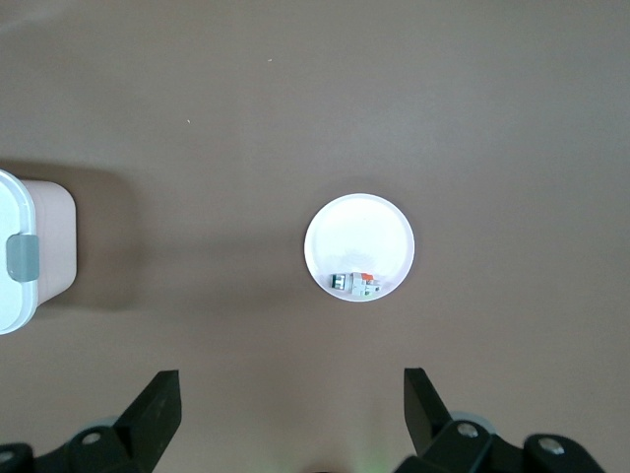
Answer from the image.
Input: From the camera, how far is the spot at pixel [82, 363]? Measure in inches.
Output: 27.9
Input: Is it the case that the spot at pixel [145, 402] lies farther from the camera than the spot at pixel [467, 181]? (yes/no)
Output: No.
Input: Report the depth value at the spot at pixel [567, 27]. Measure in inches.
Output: 23.5
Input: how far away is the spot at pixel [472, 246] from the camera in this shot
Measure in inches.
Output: 25.7
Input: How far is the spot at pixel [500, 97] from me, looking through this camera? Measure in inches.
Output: 24.2
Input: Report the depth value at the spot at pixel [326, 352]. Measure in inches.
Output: 27.2
